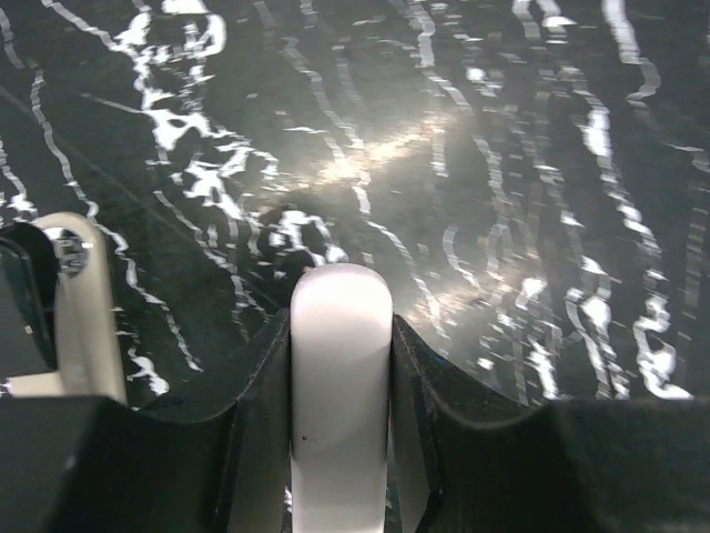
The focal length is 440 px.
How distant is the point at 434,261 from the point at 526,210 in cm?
6.5

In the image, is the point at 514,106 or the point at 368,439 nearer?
the point at 368,439

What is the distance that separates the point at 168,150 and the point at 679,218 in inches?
12.40

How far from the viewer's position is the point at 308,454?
0.398 ft

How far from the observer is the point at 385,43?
0.24 m

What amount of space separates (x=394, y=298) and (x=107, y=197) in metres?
0.17

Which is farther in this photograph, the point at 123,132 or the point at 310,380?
the point at 123,132

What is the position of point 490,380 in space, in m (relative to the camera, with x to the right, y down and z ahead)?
(0.092, 0.070, 0.276)

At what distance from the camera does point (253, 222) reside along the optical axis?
0.25m

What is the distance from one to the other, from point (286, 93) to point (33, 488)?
236 millimetres

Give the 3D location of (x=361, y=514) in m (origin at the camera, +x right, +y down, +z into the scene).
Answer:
(0.004, 0.073, 0.129)

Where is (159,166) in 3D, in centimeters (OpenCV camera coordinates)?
(-10.3, -5.7, 23.6)

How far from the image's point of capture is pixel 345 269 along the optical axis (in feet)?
0.40

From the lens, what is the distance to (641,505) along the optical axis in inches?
1.27

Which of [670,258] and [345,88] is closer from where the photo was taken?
[345,88]

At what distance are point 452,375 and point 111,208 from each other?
21.6 centimetres

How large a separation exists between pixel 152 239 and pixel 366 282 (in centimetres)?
16.8

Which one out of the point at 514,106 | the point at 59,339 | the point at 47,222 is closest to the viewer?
the point at 59,339

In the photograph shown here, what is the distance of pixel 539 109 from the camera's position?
0.839 ft

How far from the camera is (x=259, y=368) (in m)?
0.09

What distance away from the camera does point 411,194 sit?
0.833ft

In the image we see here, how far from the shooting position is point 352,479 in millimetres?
125

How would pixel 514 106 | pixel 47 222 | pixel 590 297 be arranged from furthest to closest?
pixel 590 297 → pixel 514 106 → pixel 47 222
